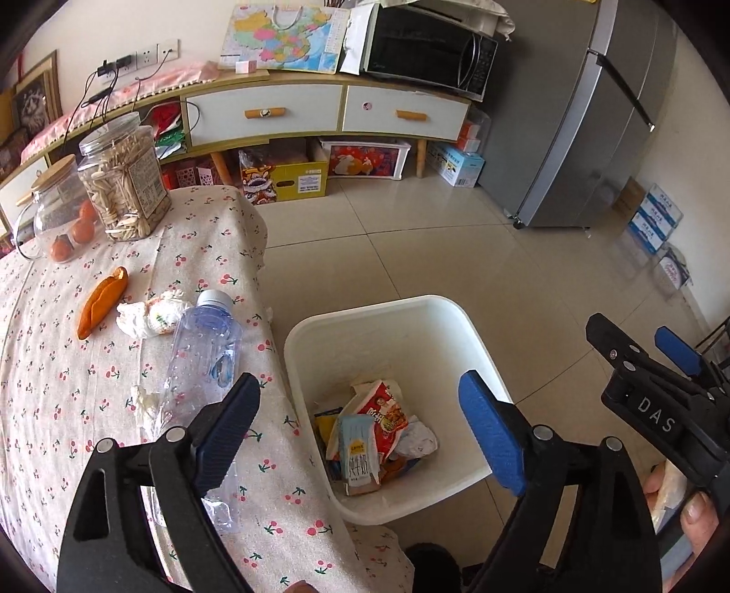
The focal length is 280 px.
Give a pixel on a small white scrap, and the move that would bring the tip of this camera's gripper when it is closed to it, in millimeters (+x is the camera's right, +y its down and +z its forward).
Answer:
(144,401), offset (-146, 33, 10)

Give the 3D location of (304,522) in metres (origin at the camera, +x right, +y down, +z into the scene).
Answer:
(-0.037, 0.149, 0.144)

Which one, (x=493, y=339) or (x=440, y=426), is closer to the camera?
(x=440, y=426)

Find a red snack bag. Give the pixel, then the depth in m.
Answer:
(383,411), 0.418 m

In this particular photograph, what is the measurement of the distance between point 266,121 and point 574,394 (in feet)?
3.872

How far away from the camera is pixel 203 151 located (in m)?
0.677

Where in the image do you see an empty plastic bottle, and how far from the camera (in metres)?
[204, 355], 0.208 metres

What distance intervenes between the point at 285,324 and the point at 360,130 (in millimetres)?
677

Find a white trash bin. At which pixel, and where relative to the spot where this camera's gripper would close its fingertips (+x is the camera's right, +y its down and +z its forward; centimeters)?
(393,314), offset (4.0, -2.0, 20.6)

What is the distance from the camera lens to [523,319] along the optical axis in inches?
27.72

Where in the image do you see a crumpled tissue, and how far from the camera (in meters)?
(150, 314), 0.185 meters

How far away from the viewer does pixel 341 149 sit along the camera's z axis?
2.930ft

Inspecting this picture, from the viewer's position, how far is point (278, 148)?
888mm

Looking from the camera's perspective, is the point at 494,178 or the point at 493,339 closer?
the point at 493,339

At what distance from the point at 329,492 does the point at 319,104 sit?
2.991 feet

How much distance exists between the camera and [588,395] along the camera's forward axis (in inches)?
22.52

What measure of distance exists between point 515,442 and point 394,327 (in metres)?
0.295

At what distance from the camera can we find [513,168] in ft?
2.958

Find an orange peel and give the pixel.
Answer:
(102, 301)

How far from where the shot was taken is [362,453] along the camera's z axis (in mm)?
361

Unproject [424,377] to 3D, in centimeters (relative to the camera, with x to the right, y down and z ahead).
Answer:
(10.4, 12.3, 43.6)

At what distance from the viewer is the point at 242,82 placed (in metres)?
0.557
